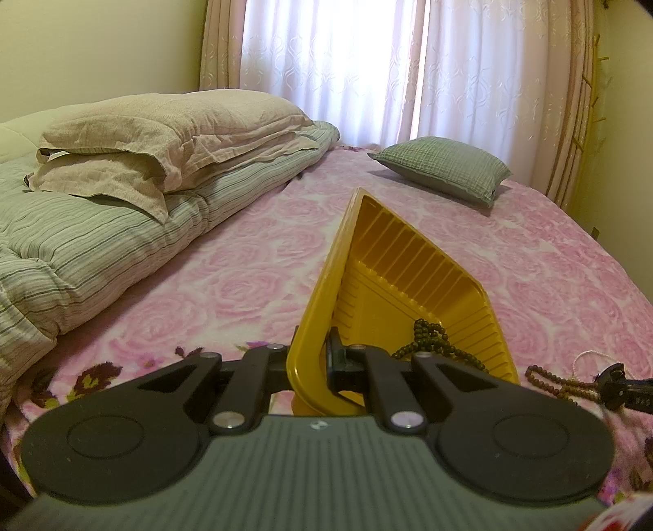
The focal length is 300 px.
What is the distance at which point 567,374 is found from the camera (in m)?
0.264

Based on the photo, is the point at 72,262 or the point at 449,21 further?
the point at 449,21

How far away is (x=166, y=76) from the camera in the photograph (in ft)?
5.137

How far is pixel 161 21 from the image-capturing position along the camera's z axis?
1301mm

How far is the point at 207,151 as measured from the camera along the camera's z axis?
1.379 feet

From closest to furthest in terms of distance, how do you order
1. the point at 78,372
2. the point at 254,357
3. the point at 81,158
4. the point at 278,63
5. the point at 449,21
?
1. the point at 254,357
2. the point at 78,372
3. the point at 81,158
4. the point at 449,21
5. the point at 278,63

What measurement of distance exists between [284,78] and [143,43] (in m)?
0.969

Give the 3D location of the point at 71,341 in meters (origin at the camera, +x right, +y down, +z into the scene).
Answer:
(-0.274, 0.092, 0.246)

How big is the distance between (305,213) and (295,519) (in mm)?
609

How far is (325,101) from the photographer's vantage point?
177.8cm

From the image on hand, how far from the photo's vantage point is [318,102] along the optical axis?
70.31 inches

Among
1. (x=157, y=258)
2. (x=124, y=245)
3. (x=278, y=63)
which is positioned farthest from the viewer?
(x=278, y=63)

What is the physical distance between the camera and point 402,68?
154.4cm

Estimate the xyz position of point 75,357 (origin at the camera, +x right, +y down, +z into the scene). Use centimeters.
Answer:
(-25.5, 10.4, 23.1)

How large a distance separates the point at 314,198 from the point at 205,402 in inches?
26.49

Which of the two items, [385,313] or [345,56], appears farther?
[345,56]

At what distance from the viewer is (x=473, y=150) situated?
91.2 centimetres

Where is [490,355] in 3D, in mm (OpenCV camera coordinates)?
(168, 95, 252)

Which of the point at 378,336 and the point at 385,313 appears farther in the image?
the point at 385,313

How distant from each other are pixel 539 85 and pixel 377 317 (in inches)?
80.99

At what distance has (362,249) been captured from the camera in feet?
1.113

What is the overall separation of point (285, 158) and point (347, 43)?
1371mm

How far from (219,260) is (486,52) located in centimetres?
196.5
